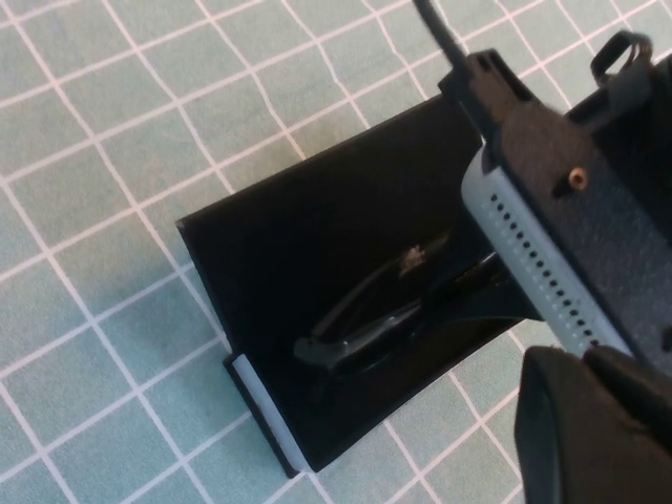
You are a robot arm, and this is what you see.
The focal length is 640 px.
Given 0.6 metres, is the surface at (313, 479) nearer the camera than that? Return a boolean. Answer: true
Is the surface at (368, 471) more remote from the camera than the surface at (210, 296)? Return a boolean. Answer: true
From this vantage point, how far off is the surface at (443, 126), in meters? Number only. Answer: 0.323
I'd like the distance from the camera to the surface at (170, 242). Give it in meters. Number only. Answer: 0.327
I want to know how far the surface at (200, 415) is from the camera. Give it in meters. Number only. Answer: 0.308
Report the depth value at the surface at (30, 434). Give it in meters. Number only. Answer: 0.285
